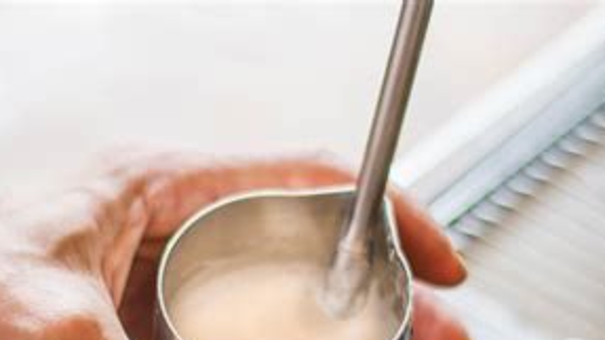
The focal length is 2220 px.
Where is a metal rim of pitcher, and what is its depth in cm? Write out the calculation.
Pixel: (285, 195)
Endpoints: (161, 260), (412, 303)
Span in the image = sqrt((412 - 161)^2 + (303 - 260)^2) = 255 px
Real span ≈ 7.4 cm
Distance = focal length * real span / span in the image = 2220 * 7.4 / 255 = 64.4 cm
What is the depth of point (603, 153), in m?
0.804
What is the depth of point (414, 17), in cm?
57.1
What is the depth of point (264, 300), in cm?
64.4
